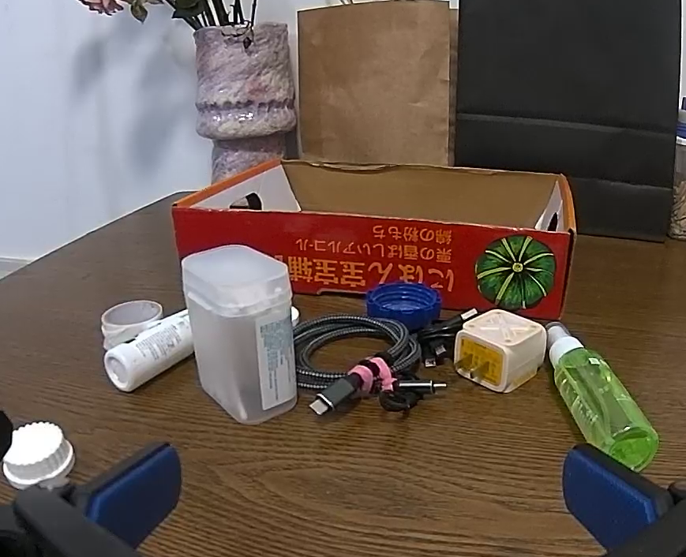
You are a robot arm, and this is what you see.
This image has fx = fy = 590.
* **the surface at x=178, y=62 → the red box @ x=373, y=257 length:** 593 millimeters
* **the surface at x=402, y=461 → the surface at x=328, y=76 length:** 583 millimeters
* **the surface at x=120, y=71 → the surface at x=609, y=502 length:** 983 millimeters
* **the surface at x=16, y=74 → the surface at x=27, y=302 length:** 712 millimeters
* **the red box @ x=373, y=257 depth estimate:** 452 millimeters
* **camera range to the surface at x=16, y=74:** 964 millimeters
